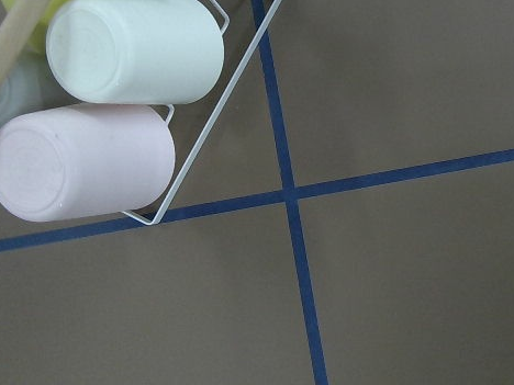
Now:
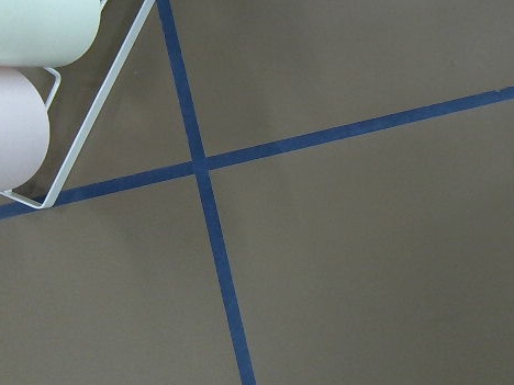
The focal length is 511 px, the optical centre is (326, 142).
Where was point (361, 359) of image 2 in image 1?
out of view
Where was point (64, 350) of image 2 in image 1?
[160, 354]
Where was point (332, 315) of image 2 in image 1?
[404, 342]
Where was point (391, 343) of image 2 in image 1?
[459, 374]
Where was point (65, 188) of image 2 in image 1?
[170, 207]
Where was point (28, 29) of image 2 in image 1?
[169, 75]
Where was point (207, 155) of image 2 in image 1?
[296, 185]
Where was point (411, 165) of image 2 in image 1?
[485, 205]
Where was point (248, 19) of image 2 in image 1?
[340, 63]
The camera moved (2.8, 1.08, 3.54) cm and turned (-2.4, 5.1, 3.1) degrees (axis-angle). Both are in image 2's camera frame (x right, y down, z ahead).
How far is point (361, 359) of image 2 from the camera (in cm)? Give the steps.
Match in image 1: out of view, so can't triangulate
Depth ≈ 37.4 cm
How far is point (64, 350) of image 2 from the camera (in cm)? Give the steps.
Match in image 1: (160, 354)
Lens distortion: small
With the camera's turn undone = (160, 354) rotated by (2.4, -5.1, -3.1) degrees = (123, 346)
Disparity in x = 123 - 64 = 59 px
Pixels from centre = 123 - 326 = -203 px
Depth = (focal length * move right - pixels from centre * move ahead) / disparity = (511 * 2.8 - (-203) * 3.54) / 59 = (1430.8 - (-718.62)) / 59 = 2149.42 / 59 = 36.4 cm
